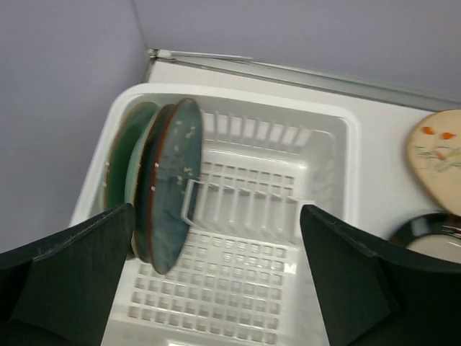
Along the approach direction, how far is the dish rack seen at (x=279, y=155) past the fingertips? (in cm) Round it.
25 cm
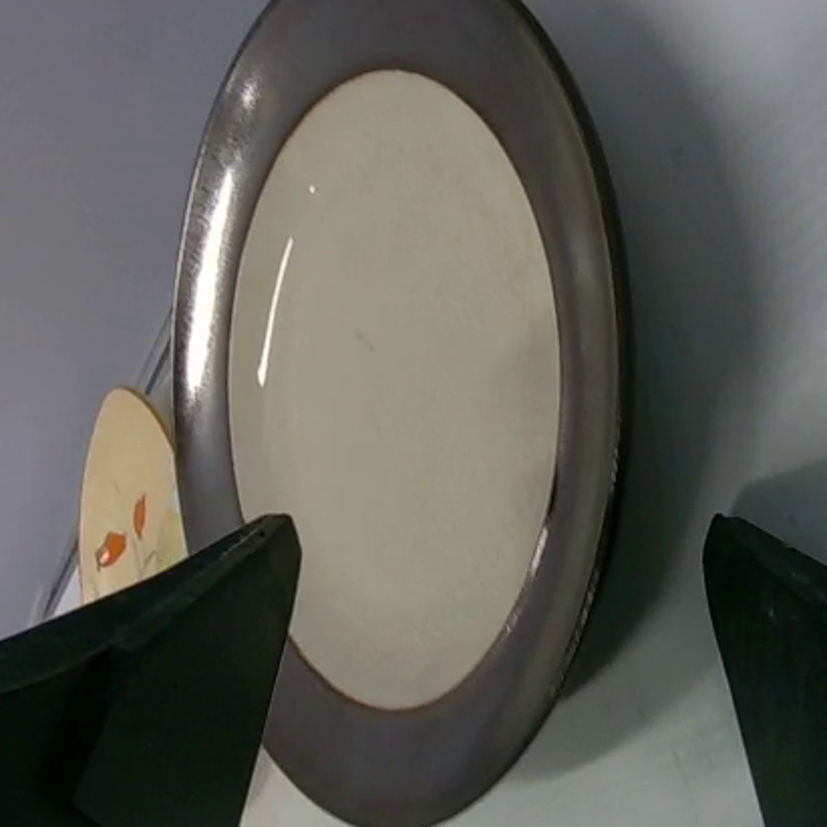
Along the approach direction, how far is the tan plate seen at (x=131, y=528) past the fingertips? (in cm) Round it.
15 cm
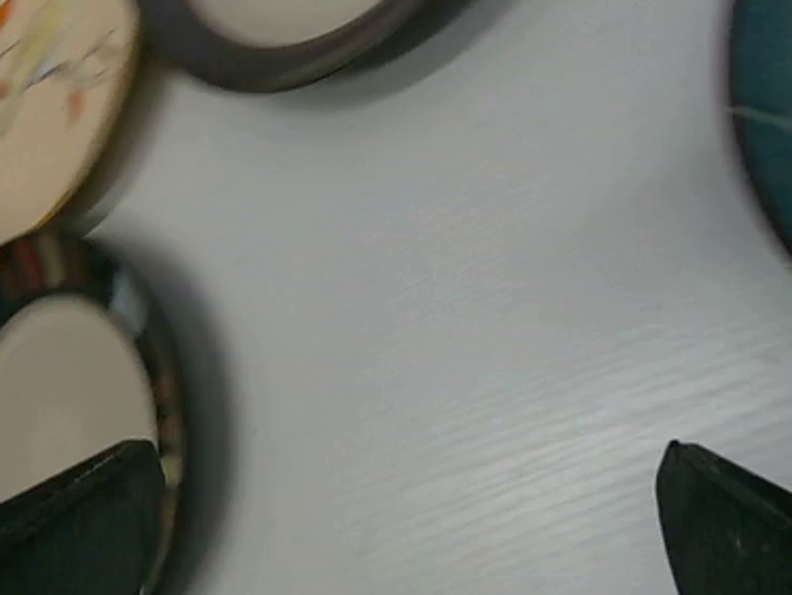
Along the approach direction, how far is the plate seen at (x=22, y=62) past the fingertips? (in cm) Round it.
33 cm
